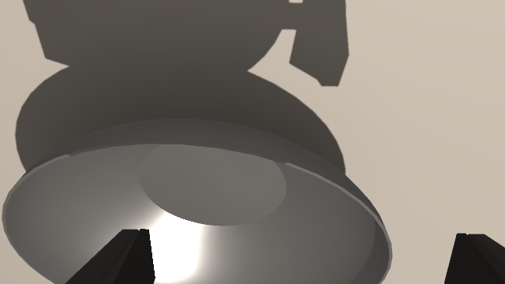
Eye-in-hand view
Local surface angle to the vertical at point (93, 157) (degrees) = 51
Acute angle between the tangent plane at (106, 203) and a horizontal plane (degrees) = 34
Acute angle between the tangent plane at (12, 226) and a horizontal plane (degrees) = 80
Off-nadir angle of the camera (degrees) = 47
